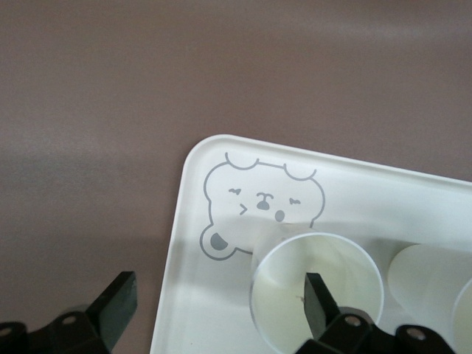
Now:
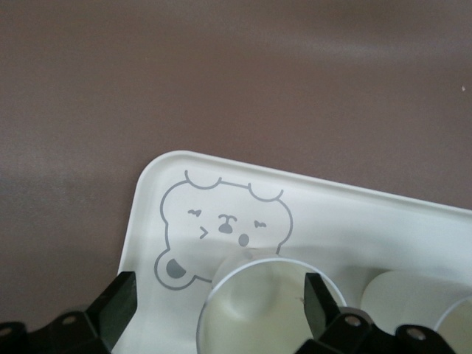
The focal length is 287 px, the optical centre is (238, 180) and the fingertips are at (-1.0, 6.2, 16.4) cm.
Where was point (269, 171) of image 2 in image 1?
[303, 152]
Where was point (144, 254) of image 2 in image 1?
[190, 229]
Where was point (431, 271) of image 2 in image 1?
[454, 244]
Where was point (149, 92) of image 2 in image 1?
[190, 79]
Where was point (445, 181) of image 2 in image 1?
out of view
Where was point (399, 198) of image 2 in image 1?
[425, 176]
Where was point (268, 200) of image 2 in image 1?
[302, 179]
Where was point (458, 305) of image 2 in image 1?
out of view
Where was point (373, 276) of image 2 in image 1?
[400, 249]
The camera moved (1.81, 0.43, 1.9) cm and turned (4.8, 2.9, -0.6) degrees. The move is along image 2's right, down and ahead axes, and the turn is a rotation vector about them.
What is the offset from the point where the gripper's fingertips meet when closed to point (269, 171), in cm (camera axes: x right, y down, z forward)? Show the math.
In image 1: (303, 152)
Lens distortion: small
With the camera's turn undone = (303, 152) rotated by (-4.8, -2.9, 0.6) degrees = (288, 177)
Disparity in x = 288 - 269 = 19 px
Pixels from centre = 288 - 238 = 50 px
Depth = (focal length * move right - pixels from centre * move ahead) / disparity = (287 * 1.81 - 50 * 1.9) / 19 = (519.47 - 95) / 19 = 424.47 / 19 = 22.3 cm
Right of the camera = (x - centre x) * depth / focal length = (269 - 238) * 22.3 / 287 = 2.4 cm
Down from the camera = (y - centre y) * depth / focal length = (171 - 180) * 22.3 / 287 = -0.7 cm
From the fingertips = (right, down, depth) - fingertips = (2.4, -0.7, 22.3) - (-1.0, 6.2, 16.4) = (3.4, -6.9, 5.9) cm
Between the fingers? no
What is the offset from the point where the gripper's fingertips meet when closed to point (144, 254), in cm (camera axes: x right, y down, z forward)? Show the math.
In image 1: (190, 229)
Lens distortion: small
With the camera's turn undone = (190, 229) rotated by (-4.8, -2.9, 0.6) degrees = (173, 254)
Disparity in x = 173 - 144 = 29 px
Pixels from centre = 173 - 238 = -65 px
Depth = (focal length * move right - pixels from centre * move ahead) / disparity = (287 * 1.81 - (-65) * 1.9) / 29 = (519.47 - (-123.5)) / 29 = 642.97 / 29 = 22.2 cm
Right of the camera = (x - centre x) * depth / focal length = (144 - 238) * 22.2 / 287 = -7.3 cm
Down from the camera = (y - centre y) * depth / focal length = (254 - 180) * 22.2 / 287 = 5.7 cm
From the fingertips = (right, down, depth) - fingertips = (-7.3, 5.7, 22.2) - (-1.0, 6.2, 16.4) = (-6.3, -0.5, 5.8) cm
Between the fingers? no
